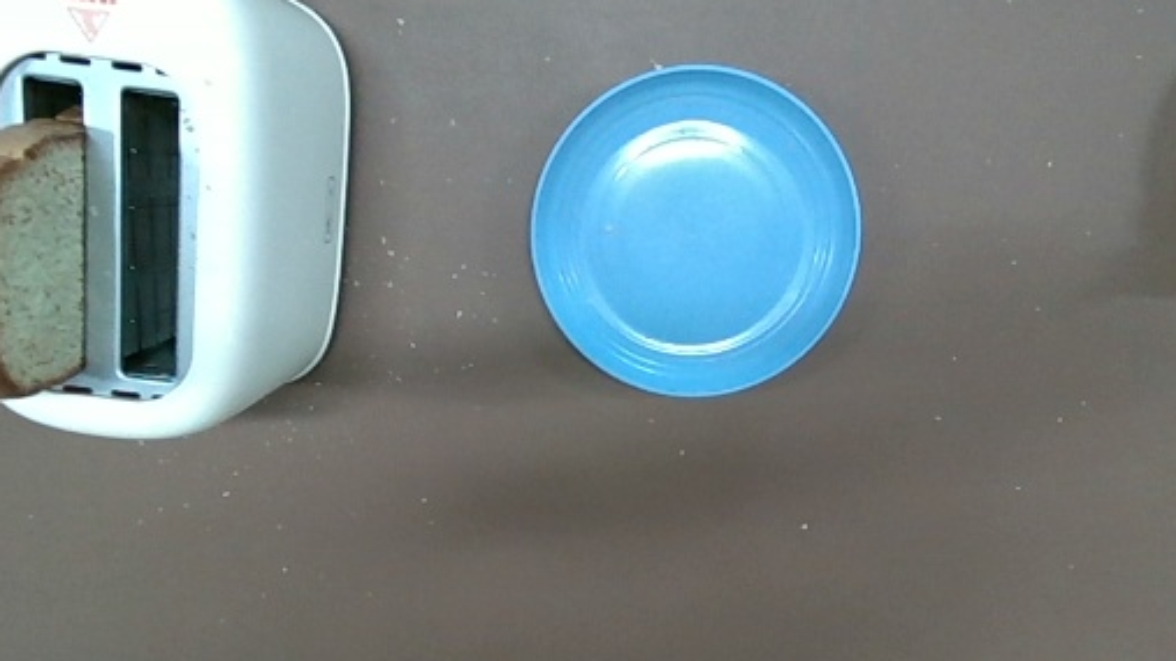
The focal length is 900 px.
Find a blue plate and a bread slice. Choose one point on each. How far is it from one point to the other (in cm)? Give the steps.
Blue plate: pixel (694, 209), depth ≈ 55.6 cm
Bread slice: pixel (3, 205), depth ≈ 33.5 cm
Offset across the image ≈ 28.1 cm
Depth offset = 55.6 − 33.5 = 22.1 cm
Distance = √(offset across the image² + depth offset²) = √(28.1² + 22.1²) = 35.7 cm
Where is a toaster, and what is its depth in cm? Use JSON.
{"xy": [205, 82], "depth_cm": 38.4}
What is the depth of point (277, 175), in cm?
42.5
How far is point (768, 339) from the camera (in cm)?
56.7
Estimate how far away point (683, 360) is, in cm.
57.1
